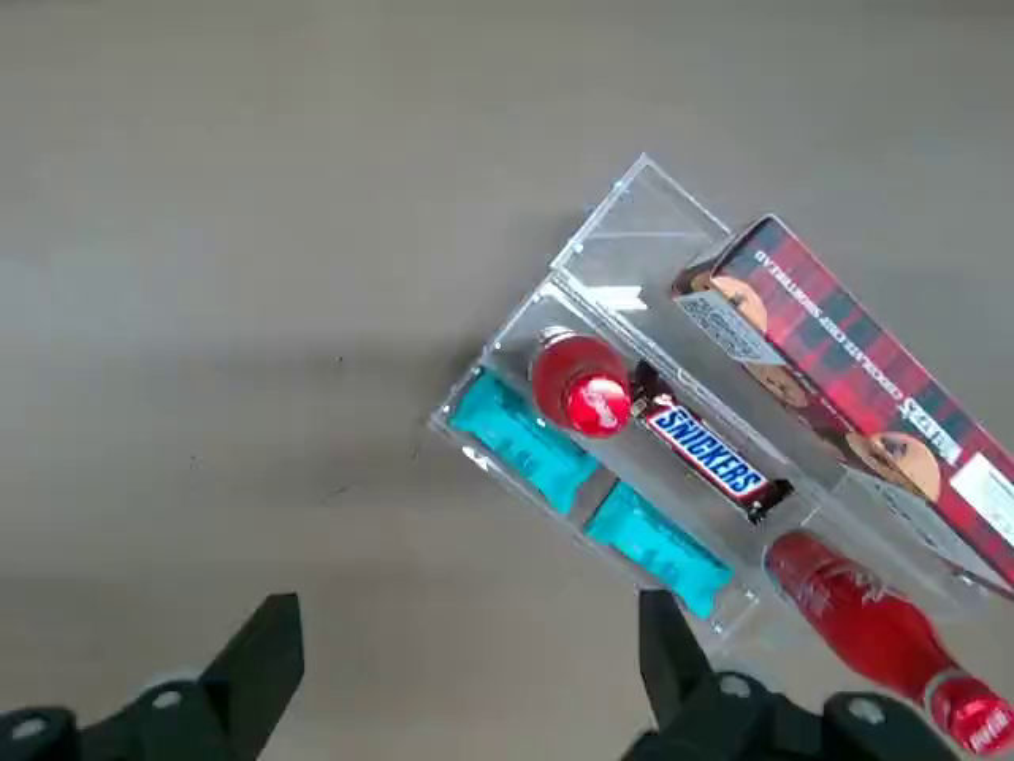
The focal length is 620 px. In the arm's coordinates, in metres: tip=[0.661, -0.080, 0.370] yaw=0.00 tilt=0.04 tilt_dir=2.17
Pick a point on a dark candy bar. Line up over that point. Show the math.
Dark candy bar: at (707, 460)
Spot straight below the gripper: (508, 417)
Offset right in the picture ≈ 0.138 m
Offset up in the picture ≈ -0.022 m
Picture right, in the arm's axes = (cos(yaw), sin(yaw)) = (cos(0.00), sin(0.00)) = (1.000, 0.000)
Picture up, in the arm's axes = (-sin(yaw), cos(yaw)) = (0.000, 1.000)
Move = offset right × picture right + offset up × picture up = 0.138 × (1.000, 0.000) + (-0.022) × (0.000, 1.000) = (0.138, -0.022) m
New position = tip + move = (0.661, -0.080) + (0.138, -0.022) = (0.799, -0.102) m
Distance to move = √(0.138² + (-0.022)²) = 0.140 m
Lined up already (within 0.02 m)? 0.140 ≥ 0.02, so no
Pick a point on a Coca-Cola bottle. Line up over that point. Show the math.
Coca-Cola bottle: at (577, 379)
Spot straight below the gripper: (508, 417)
Offset right in the picture ≈ 0.034 m
Offset up in the picture ≈ 0.047 m
Picture right, in the arm's axes = (cos(yaw), sin(yaw)) = (cos(0.00), sin(0.00)) = (1.000, 0.000)
Picture up, in the arm's axes = (-sin(yaw), cos(yaw)) = (0.000, 1.000)
Move = offset right × picture right + offset up × picture up = 0.034 × (1.000, 0.000) + 0.047 × (0.000, 1.000) = (0.034, 0.047) m
New position = tip + move = (0.661, -0.080) + (0.034, 0.047) = (0.695, -0.033) m
Distance to move = √(0.034² + 0.047²) = 0.058 m
Lined up already (within 0.02 m)? 0.058 ≥ 0.02, so no
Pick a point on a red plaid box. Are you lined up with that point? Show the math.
Red plaid box: at (840, 379)
Spot straight below the gripper: (508, 417)
Offset right in the picture ≈ 0.155 m
Offset up in the picture ≈ 0.044 m
Picture right, in the arm's axes = (cos(yaw), sin(yaw)) = (cos(0.00), sin(0.00)) = (1.000, 0.000)
Picture up, in the arm's axes = (-sin(yaw), cos(yaw)) = (0.000, 1.000)
Move = offset right × picture right + offset up × picture up = 0.155 × (1.000, 0.000) + 0.044 × (0.000, 1.000) = (0.155, 0.044) m
New position = tip + move = (0.661, -0.080) + (0.155, 0.044) = (0.816, -0.036) m
Distance to move = √(0.155² + 0.044²) = 0.161 m
Lined up (within 0.02 m)? 0.161 ≥ 0.02, so no
